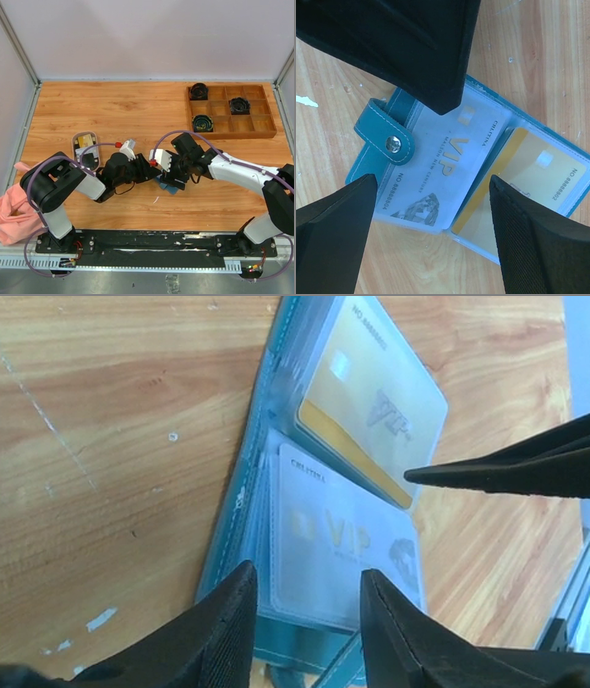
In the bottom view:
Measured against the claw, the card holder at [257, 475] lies left.
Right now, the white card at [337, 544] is 1.5 in from the gripper tips.
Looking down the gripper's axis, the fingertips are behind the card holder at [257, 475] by 1.4 in.
